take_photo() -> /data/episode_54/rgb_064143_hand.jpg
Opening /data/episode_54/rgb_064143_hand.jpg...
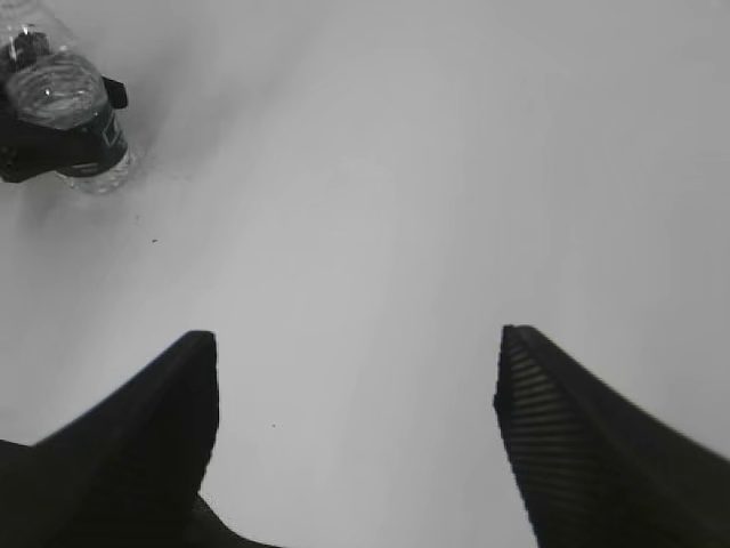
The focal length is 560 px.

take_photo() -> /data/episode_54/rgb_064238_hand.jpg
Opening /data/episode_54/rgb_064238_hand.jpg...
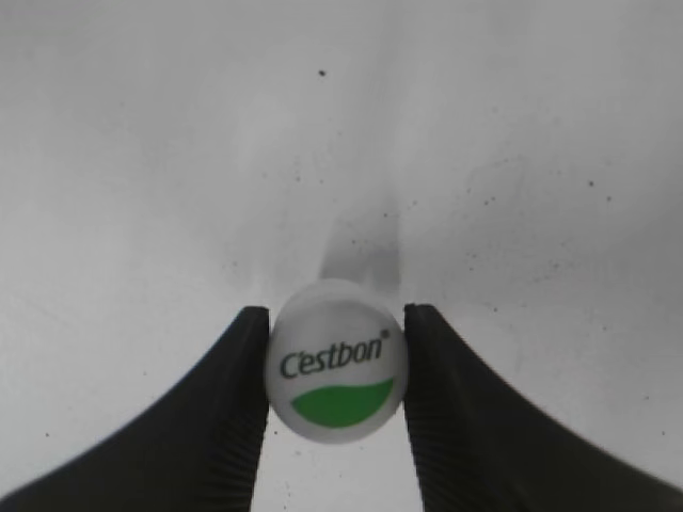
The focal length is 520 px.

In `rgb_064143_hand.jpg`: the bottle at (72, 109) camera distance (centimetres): 38.7
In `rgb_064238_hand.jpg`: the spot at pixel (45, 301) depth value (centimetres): 12.6
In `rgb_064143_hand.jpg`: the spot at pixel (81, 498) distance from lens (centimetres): 6.5
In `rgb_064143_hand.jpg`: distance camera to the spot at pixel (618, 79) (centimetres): 53.5
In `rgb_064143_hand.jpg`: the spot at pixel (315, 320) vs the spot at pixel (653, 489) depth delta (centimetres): 35.6
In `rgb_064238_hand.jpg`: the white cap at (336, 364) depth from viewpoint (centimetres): 10.4
